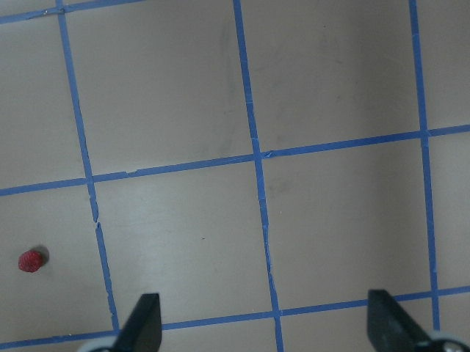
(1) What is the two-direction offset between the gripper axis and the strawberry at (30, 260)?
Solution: left 30.6 cm and down 9.3 cm
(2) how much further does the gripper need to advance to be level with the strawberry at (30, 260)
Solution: 30.9 cm
